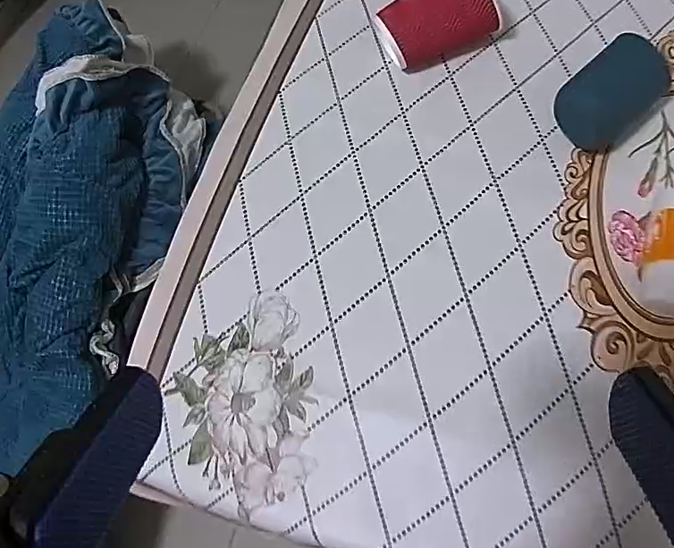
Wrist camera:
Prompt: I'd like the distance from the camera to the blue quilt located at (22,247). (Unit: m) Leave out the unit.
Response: 0.869

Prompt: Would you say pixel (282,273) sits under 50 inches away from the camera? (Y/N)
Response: Y

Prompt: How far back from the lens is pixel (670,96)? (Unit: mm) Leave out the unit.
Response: 438

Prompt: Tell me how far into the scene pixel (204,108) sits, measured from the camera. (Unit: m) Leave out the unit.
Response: 1.128

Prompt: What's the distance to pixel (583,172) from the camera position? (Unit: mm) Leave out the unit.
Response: 441

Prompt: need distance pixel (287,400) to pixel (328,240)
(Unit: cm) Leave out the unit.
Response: 14.2

